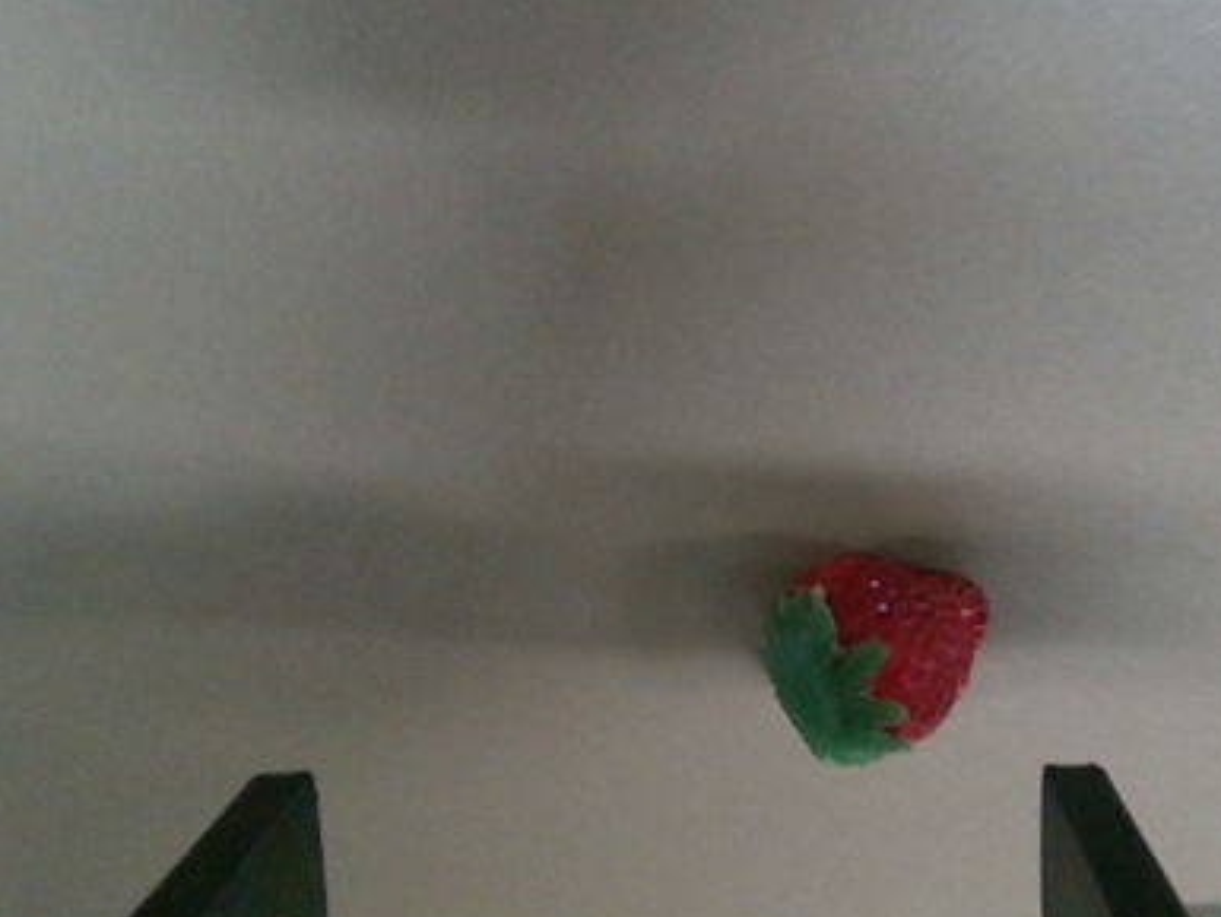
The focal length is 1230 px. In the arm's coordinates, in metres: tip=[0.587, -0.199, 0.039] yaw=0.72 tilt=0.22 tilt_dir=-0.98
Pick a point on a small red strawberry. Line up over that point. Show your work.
Small red strawberry: at (873, 636)
Spot straight below the gripper: (707, 617)
Gap right in the picture ≈ 0.026 m
Gap up in the picture ≈ 0.010 m
Picture right, in the arm's axes = (cos(yaw), sin(yaw)) = (cos(0.72), sin(0.72)) = (0.752, 0.659)
Picture up, in the arm's axes = (-sin(yaw), cos(yaw)) = (-0.659, 0.752)
Move = gap right × picture right + gap up × picture up = 0.026 × (0.752, 0.659) + 0.010 × (-0.659, 0.752) = (0.013, 0.025) m
Goal = tip + move = (0.587, -0.199) + (0.013, 0.025) = (0.600, -0.174) m
Distance to move = √(0.013² + 0.025²) = 0.028 m
Already lined up (within 0.02 m)? 0.028 ≥ 0.02, so no
